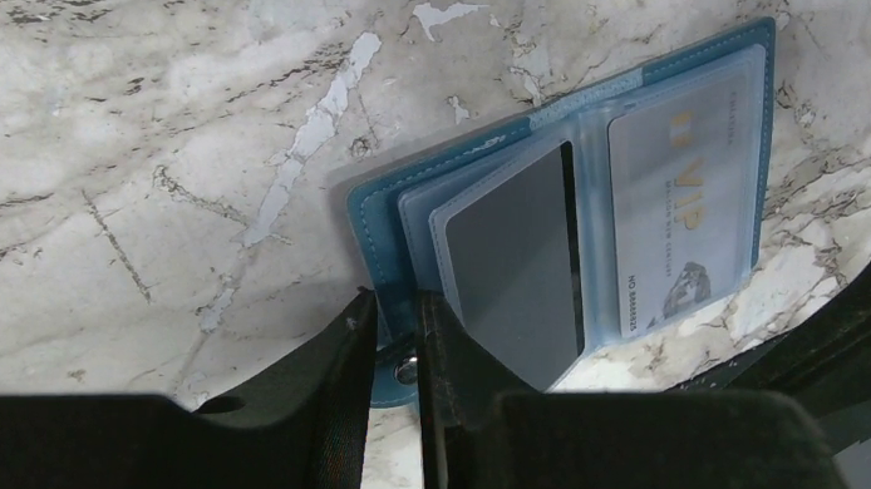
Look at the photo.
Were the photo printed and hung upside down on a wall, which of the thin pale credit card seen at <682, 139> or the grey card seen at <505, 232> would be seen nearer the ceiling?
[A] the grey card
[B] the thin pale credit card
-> A
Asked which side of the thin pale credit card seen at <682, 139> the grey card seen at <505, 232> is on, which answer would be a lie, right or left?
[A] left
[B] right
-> B
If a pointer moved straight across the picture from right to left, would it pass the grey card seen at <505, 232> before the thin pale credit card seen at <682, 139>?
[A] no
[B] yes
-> A
